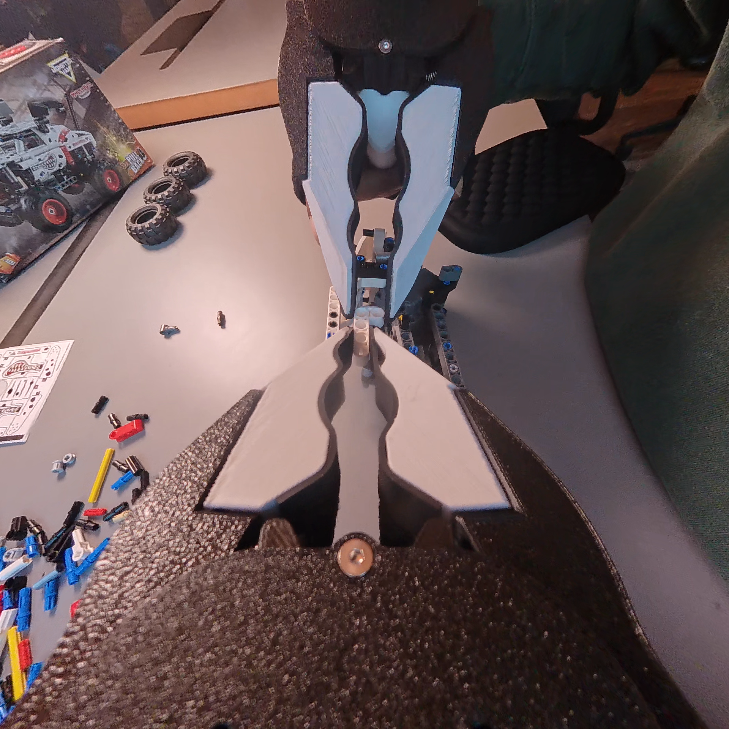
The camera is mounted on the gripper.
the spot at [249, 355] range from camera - 273 millimetres.
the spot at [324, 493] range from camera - 73 millimetres.
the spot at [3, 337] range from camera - 336 millimetres.
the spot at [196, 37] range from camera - 666 millimetres.
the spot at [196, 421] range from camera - 249 millimetres.
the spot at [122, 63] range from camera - 651 millimetres.
